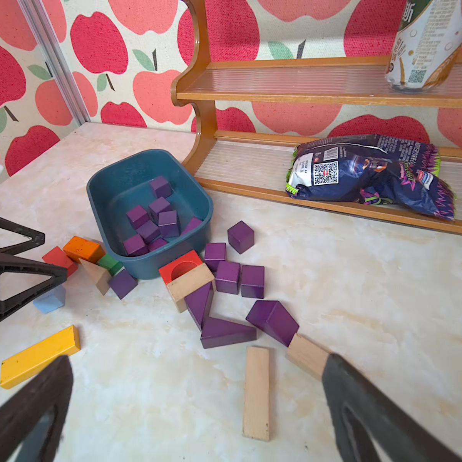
- Tell me how much farther the gripper must advance to line up with the yellow bar. Measure in meters.
- 0.147 m
- From fingertips to the purple brick at pixel <268, 316>, what's the distance, in meters?
- 0.221 m
- The yellow bar sideways from the fingers: how far, in meters?
- 0.210 m to the left
